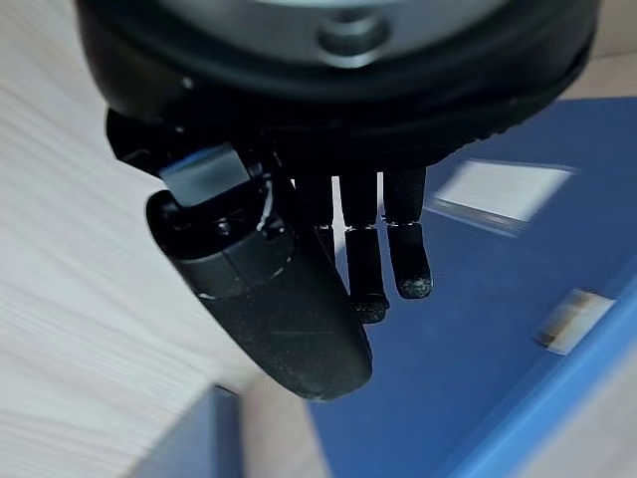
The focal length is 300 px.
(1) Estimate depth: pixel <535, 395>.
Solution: It's about 0.137 meters away.
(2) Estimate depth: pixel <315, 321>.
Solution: It's about 0.069 meters away.
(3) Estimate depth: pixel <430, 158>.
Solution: It's about 0.076 meters away.
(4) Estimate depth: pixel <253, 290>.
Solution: It's about 0.061 meters away.
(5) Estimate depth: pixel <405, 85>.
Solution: It's about 0.048 meters away.
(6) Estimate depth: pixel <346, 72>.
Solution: It's about 0.047 meters away.
